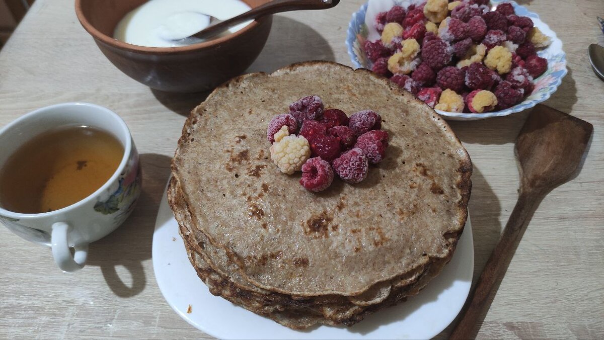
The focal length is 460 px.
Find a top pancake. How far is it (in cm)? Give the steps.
Location: (338, 214)
Endpoints: (172, 163), (464, 209)
Apparent size = √((464 - 172)² + (209 - 163)²) = 296 px
Physical size ≈ 20.6 cm
Depth = focal length × physical size / apparent size = 460 × 20.6 / 296 = 32.0 cm
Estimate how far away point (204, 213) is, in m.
0.318
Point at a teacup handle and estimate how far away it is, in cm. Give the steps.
Location: (64, 249)
Endpoints: (54, 223), (77, 269)
Apparent size = √((77 - 54)² + (269 - 223)²) = 51 px
Physical size ≈ 3.4 cm
Depth = focal length × physical size / apparent size = 460 × 3.4 / 51 = 30.7 cm
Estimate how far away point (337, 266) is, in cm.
30.0
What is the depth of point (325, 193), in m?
0.321
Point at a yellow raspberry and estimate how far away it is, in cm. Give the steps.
Location: (290, 153)
Endpoints: (275, 164), (307, 141)
Apparent size = √((307 - 275)² + (164 - 141)²) = 39 px
Physical size ≈ 2.7 cm
Depth = focal length × physical size / apparent size = 460 × 2.7 / 39 = 31.8 cm
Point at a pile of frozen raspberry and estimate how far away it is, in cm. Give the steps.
Location: (325, 142)
Endpoints: (266, 138), (386, 147)
Apparent size = √((386 - 266)² + (147 - 138)²) = 120 px
Physical size ≈ 8.2 cm
Depth = focal length × physical size / apparent size = 460 × 8.2 / 120 = 31.4 cm
